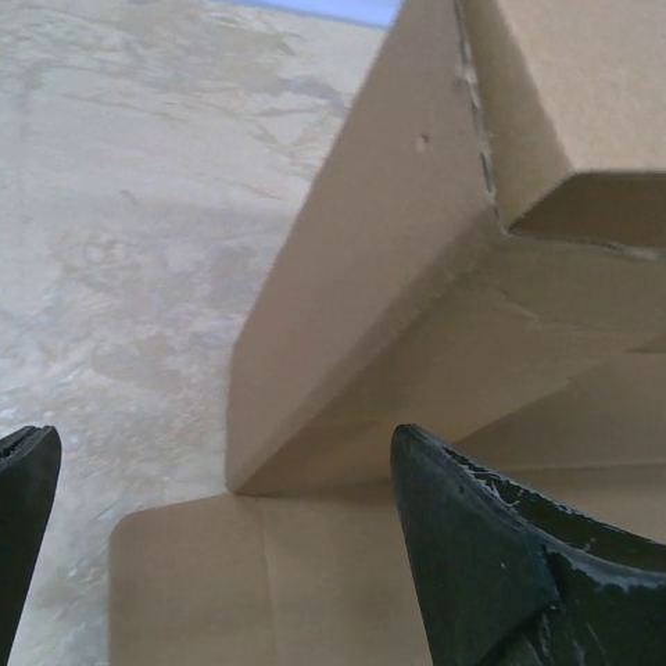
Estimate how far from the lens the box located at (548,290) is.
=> roughly 3.8 inches
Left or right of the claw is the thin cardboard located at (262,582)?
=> right
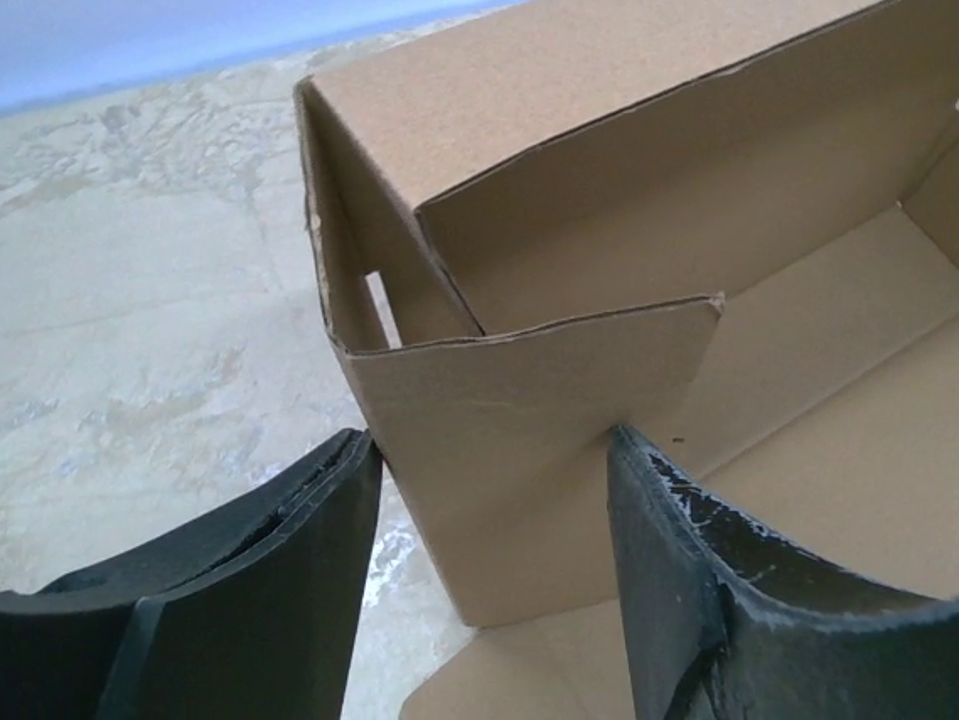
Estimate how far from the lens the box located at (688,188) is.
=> roughly 9.2 inches
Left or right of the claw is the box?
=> right
